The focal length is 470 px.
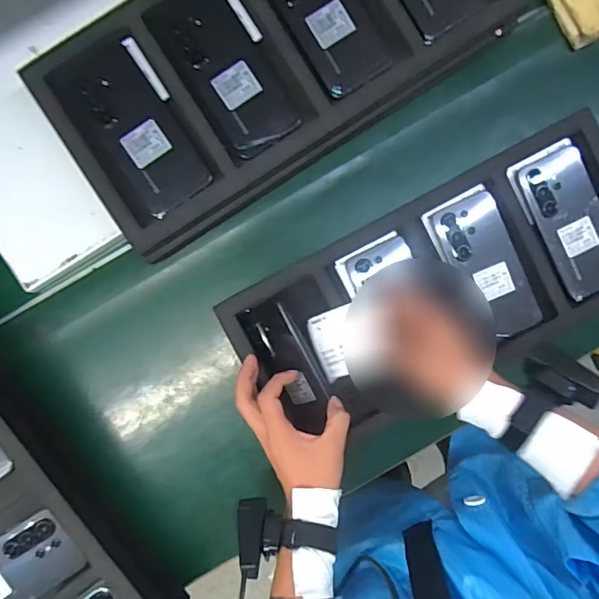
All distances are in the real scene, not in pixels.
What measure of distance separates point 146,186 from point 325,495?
36.8 cm

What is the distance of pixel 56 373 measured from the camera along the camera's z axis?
1.760ft

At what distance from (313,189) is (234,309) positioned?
171 millimetres

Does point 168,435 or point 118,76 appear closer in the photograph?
point 118,76

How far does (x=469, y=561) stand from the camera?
381 mm

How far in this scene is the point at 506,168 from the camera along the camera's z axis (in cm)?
56.8

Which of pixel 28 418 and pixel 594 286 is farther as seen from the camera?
pixel 594 286

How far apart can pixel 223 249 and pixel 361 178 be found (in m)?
0.186

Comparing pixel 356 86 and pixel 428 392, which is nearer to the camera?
pixel 428 392

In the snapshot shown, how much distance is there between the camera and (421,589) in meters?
0.375

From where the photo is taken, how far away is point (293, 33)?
515mm

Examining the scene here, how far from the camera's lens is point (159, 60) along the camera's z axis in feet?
1.672

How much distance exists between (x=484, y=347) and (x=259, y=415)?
0.233 metres

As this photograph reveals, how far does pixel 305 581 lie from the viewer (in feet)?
1.370

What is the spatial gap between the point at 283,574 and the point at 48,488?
0.863 ft

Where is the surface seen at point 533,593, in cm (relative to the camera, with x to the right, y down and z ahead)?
(17.8, 22.4, 34.4)

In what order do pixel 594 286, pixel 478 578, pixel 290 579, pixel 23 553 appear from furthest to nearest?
1. pixel 594 286
2. pixel 23 553
3. pixel 290 579
4. pixel 478 578

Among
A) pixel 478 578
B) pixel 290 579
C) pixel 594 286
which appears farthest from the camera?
pixel 594 286

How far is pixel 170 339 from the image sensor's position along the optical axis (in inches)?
23.53

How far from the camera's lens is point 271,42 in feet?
1.692

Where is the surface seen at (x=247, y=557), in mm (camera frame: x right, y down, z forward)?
(-49, 243, 432)

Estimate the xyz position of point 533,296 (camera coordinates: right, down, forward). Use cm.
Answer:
(27.9, -0.2, 56.1)

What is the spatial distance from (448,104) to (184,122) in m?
0.300
